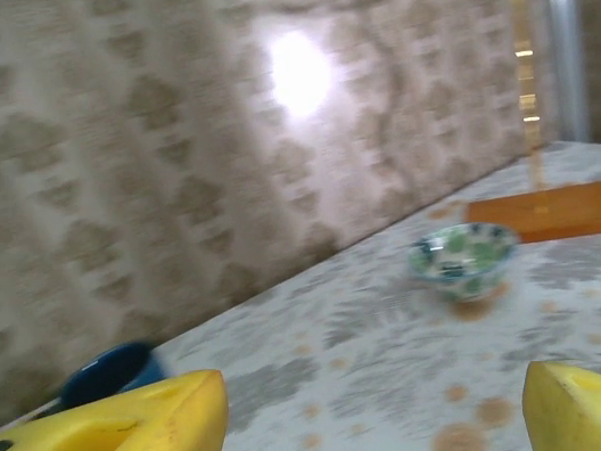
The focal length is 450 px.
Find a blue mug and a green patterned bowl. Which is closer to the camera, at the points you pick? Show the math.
Blue mug: pixel (130, 366), depth ≈ 44.7 cm
Green patterned bowl: pixel (461, 259), depth ≈ 54.5 cm
Compare the depths: 44.7 < 54.5
Answer: blue mug
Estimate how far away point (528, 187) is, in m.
0.726
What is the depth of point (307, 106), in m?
0.645
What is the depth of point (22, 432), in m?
0.069
